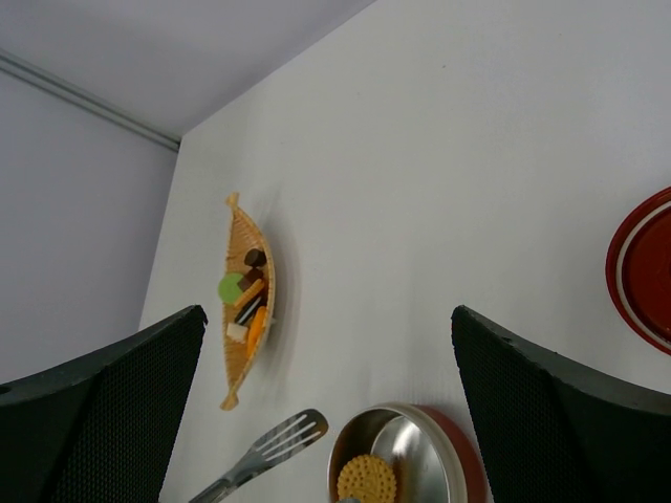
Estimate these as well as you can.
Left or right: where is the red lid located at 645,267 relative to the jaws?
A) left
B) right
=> B
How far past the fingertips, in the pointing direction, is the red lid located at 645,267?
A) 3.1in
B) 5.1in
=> A
